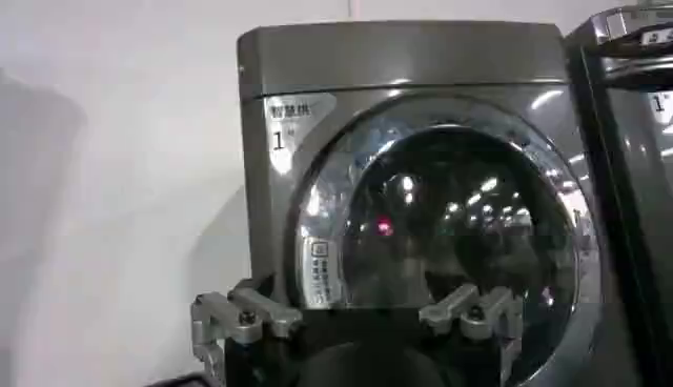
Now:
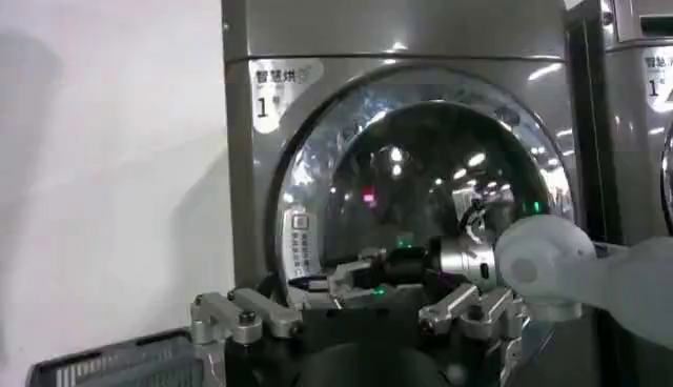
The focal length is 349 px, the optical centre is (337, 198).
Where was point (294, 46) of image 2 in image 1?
[307, 83]
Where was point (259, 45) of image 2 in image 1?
[273, 83]
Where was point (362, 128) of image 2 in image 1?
[374, 156]
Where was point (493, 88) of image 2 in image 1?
[501, 112]
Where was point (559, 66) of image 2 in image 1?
[564, 90]
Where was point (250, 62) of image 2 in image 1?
[265, 99]
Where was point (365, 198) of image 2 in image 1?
[381, 227]
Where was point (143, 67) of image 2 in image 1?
[159, 115]
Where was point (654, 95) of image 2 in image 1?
[660, 110]
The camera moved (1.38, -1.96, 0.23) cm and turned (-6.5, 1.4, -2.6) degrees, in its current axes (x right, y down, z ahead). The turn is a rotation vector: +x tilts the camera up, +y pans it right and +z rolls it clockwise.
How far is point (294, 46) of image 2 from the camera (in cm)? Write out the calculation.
Match in image 1: (307, 83)
Lens distortion: small
Corrected for the turn = (307, 83) rotated by (6.5, -1.4, 2.6) degrees = (303, 35)
Disparity in y = 35 − 46 = -11 px
Pixels from centre = 35 − 198 = -163 px
Depth = (focal length × move down − pixels from centre × move ahead) / disparity = (349 × (-1.96) − (-163) × 0.23) / (-11) = (-684.04 − (-37.49)) / (-11) = -646.55 / (-11) = 58.8 cm
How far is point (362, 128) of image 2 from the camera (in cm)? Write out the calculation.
Match in image 1: (374, 156)
Lens distortion: small
Corrected for the turn = (374, 156) rotated by (6.5, -1.4, 2.6) degrees = (369, 117)
Disparity in y = 117 − 128 = -11 px
Pixels from centre = 117 − 198 = -81 px
Depth = (focal length × move down − pixels from centre × move ahead) / disparity = (349 × (-1.96) − (-81) × 0.23) / (-11) = (-684.04 − (-18.63)) / (-11) = -665.41 / (-11) = 60.5 cm
